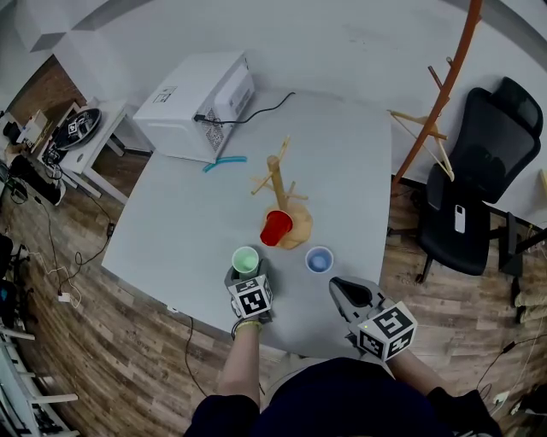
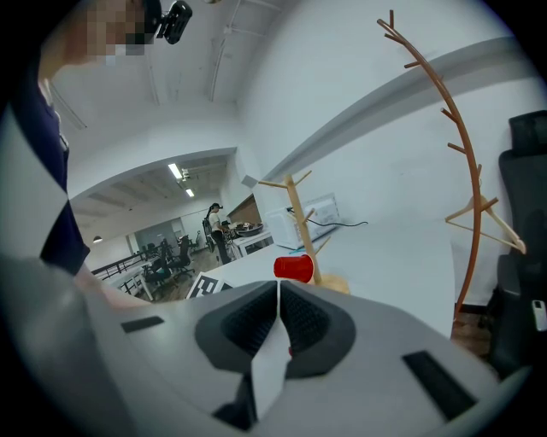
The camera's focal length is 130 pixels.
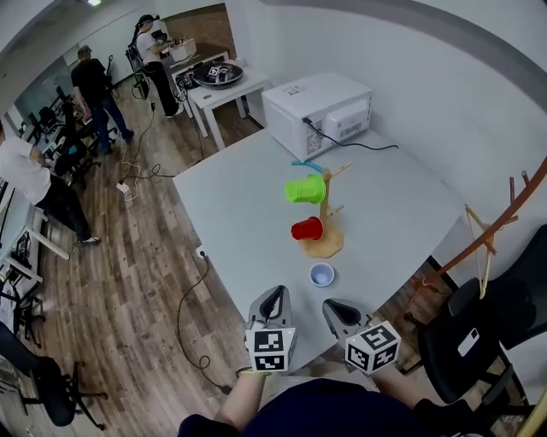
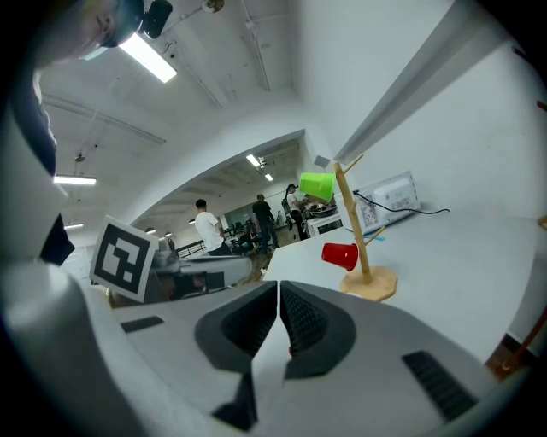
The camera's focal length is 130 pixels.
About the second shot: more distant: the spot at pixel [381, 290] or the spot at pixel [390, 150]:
spot at pixel [390, 150]
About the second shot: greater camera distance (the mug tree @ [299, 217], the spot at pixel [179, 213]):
spot at pixel [179, 213]
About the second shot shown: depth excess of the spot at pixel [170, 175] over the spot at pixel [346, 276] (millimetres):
3197
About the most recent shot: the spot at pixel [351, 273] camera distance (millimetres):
354
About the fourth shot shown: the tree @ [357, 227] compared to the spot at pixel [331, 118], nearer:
tree @ [357, 227]
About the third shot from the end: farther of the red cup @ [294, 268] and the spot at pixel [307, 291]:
red cup @ [294, 268]
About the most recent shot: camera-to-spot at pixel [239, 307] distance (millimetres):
63
